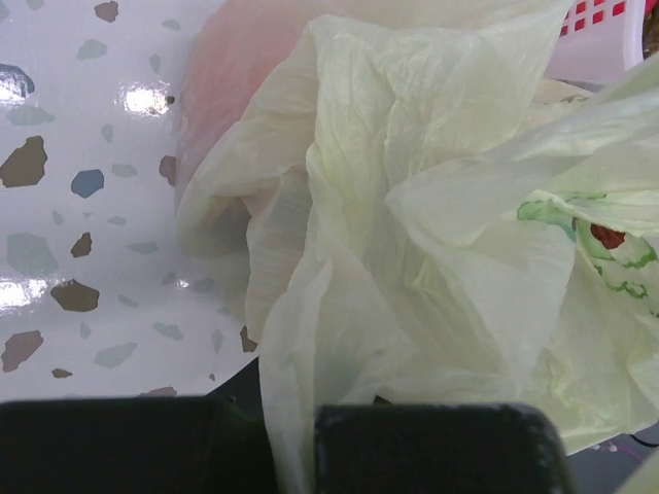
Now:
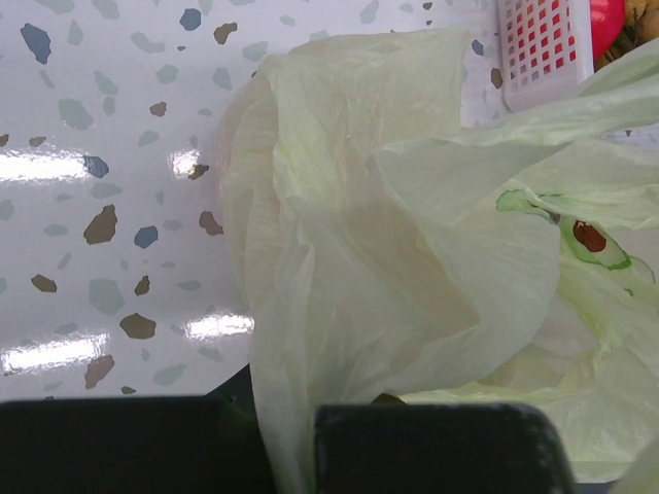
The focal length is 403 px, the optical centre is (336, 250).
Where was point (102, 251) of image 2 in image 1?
[25, 198]
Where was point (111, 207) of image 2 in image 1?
[39, 139]
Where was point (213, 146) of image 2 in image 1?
[182, 73]
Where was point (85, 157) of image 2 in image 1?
[0, 67]
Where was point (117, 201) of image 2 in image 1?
[47, 132]
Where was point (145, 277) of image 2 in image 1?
[86, 235]
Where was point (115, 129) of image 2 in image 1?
[44, 30]
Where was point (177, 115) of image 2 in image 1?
[133, 24]
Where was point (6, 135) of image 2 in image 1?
out of view
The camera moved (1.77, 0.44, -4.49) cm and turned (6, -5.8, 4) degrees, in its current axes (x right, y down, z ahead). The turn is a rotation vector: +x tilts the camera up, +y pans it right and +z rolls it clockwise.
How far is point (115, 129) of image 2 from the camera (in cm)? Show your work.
Same point in image 1: (44, 30)
Lens distortion: small
Corrected for the turn = (44, 30) rotated by (-6, 5.8, -4) degrees = (102, 111)
Disparity in y = 111 - 129 = -18 px
Pixels from centre = 111 - 250 = -139 px
Depth = (focal length × move down - pixels from centre × move ahead) / disparity = (403 × 0.44 - (-139) × (-4.49)) / (-18) = (177.32 - 624.11) / (-18) = -446.79 / (-18) = 24.8 cm
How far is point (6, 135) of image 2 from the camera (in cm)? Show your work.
Same point in image 1: out of view, so can't triangulate
Estimated depth ≈ 22.3 cm
